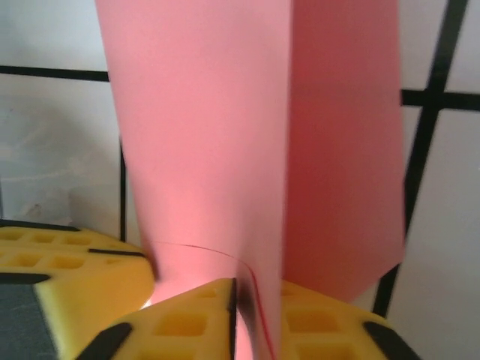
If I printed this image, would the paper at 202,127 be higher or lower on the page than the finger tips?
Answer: higher
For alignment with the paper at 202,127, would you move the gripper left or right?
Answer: left
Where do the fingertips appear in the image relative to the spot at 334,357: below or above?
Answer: above
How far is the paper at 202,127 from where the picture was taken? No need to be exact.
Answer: 9 cm
